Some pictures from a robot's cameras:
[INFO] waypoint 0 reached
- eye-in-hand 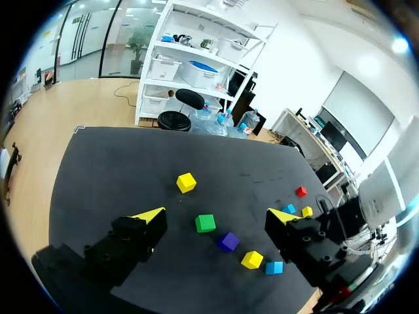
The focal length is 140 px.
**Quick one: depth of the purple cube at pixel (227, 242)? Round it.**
~0.23 m.

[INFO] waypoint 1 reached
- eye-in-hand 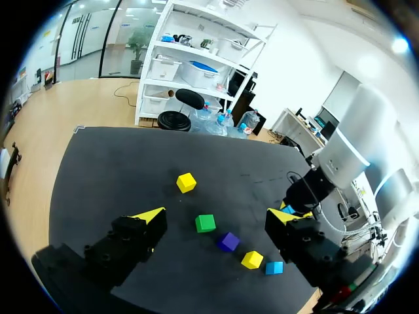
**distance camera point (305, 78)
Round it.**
~1.86 m.

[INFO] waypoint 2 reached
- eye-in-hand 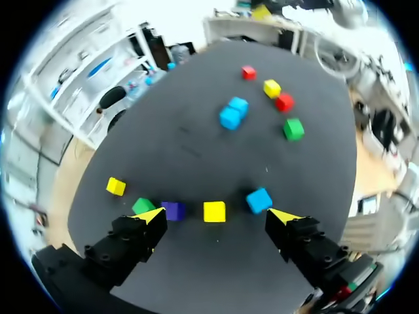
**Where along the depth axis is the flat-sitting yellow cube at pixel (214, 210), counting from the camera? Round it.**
~0.19 m.

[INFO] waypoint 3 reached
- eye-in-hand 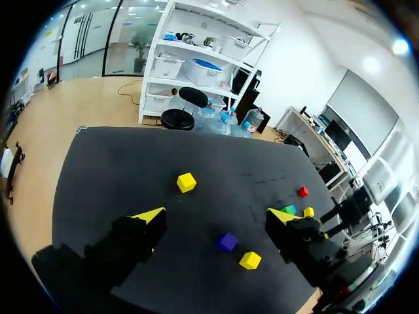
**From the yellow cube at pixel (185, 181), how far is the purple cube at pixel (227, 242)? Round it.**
~0.15 m.

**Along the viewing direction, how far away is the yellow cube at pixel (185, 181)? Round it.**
~0.29 m.

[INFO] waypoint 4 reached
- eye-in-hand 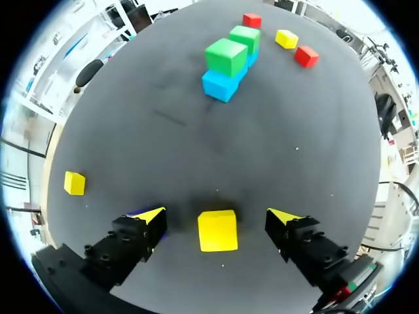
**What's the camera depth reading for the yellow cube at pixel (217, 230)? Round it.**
~0.10 m.

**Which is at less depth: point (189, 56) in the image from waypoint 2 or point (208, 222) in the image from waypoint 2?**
Point (208, 222) in the image from waypoint 2.

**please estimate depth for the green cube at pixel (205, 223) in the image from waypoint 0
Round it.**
~0.24 m.

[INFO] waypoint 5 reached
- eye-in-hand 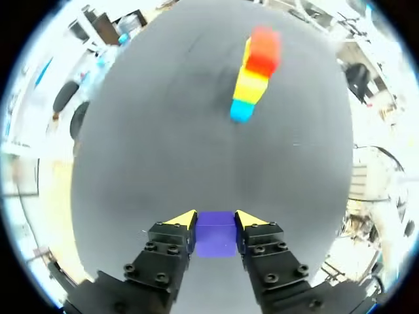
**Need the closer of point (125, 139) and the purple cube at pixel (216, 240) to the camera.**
The purple cube at pixel (216, 240).

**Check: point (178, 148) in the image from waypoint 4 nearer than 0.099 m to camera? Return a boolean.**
False

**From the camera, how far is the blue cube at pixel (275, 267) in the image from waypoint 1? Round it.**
~0.21 m.

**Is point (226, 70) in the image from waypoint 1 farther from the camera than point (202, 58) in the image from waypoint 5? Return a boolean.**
True

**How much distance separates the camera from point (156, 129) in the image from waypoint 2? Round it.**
~0.32 m.

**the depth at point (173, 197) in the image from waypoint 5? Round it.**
~0.20 m.

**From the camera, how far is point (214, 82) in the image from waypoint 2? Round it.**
~0.37 m.

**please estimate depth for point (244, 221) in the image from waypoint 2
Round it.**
~0.21 m.

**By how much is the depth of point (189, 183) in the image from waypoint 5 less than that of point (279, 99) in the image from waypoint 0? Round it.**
2.02 m.

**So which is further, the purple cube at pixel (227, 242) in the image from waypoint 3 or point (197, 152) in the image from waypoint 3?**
Point (197, 152) in the image from waypoint 3.

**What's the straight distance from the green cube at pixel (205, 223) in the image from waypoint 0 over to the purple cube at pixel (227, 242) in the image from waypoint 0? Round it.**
~0.06 m.

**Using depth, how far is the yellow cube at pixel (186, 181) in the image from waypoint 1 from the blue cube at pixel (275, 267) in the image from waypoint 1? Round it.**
~0.28 m.

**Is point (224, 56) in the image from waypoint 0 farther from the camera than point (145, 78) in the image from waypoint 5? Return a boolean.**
True

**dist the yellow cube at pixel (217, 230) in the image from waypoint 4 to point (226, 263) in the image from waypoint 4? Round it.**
~0.06 m.

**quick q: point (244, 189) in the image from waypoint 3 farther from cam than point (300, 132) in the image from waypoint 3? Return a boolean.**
False

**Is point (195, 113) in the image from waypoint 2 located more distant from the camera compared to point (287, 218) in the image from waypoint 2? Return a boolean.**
True

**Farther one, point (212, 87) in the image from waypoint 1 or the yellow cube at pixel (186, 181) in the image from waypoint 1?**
Point (212, 87) in the image from waypoint 1.

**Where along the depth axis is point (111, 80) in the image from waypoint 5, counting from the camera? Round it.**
~0.22 m.

